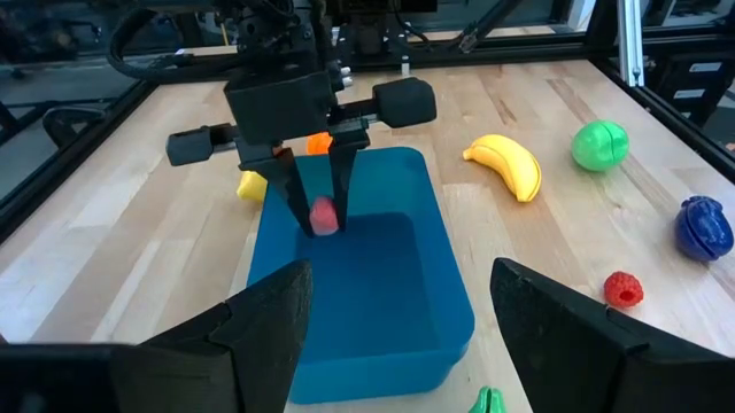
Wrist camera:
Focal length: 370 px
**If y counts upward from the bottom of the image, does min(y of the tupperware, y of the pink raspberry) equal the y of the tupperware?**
Yes.

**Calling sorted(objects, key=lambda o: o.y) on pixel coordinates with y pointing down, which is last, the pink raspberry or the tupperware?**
The tupperware.

